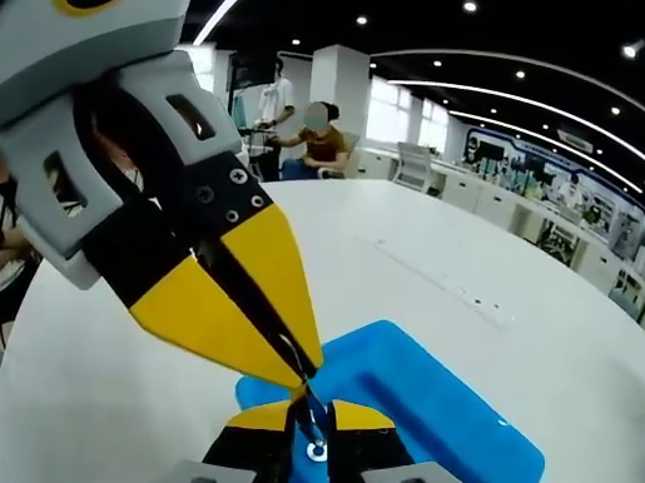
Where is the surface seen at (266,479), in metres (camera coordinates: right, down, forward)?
(-0.013, 0.059, 0.044)

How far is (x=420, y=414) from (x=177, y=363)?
209 mm

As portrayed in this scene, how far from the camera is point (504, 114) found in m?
4.283

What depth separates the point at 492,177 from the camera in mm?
3646

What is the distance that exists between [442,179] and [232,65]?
7.773 ft

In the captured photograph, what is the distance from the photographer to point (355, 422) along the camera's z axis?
0.078m

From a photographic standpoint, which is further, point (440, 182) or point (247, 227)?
point (440, 182)

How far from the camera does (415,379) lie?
169mm

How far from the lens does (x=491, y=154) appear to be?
3.665 metres

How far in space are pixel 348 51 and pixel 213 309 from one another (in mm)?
4723

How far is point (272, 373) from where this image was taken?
0.213 feet

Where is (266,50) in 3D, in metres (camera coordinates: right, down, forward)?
(-0.376, -1.396, 1.517)

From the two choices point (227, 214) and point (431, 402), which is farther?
point (431, 402)

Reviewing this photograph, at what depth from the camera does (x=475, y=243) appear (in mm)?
566

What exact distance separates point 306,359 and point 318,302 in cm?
23.3

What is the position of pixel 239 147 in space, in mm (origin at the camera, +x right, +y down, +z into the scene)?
(-26, -31, 79)

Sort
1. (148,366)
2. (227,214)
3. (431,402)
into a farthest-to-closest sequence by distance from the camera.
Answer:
1. (148,366)
2. (431,402)
3. (227,214)

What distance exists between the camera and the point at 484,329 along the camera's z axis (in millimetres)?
282

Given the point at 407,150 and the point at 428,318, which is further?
the point at 407,150

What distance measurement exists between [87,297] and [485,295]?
1.892ft

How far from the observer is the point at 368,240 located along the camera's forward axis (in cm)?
48.5

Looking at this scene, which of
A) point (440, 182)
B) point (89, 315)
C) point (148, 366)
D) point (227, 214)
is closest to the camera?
point (227, 214)

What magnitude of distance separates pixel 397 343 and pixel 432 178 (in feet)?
9.636
